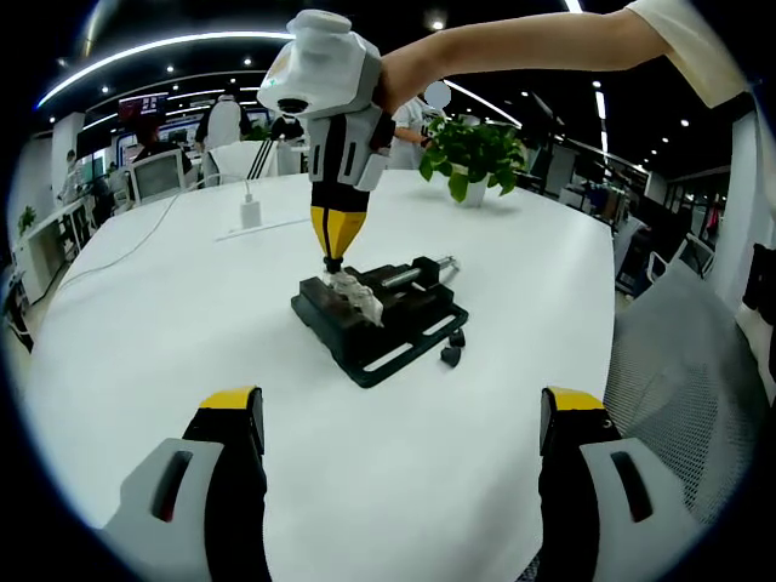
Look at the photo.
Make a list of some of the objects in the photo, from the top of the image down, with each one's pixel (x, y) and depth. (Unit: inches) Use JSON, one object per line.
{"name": "green potted plant", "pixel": [474, 159], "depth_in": 25.6}
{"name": "office chair", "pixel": [246, 159], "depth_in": 34.3}
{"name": "white power adapter", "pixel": [250, 210], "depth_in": 16.0}
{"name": "small black plastic part", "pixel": [332, 264], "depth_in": 8.6}
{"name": "crumpled clear plastic piece", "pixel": [360, 296], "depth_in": 8.1}
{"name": "black bench vise", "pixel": [418, 313], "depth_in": 9.5}
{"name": "small black plastic part", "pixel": [457, 338], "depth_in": 9.2}
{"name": "small black plastic part", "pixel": [451, 355], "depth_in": 8.3}

